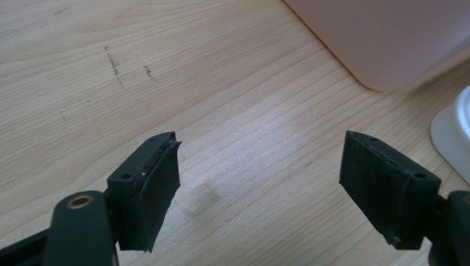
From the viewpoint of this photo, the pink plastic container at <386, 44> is 14.2 cm away.
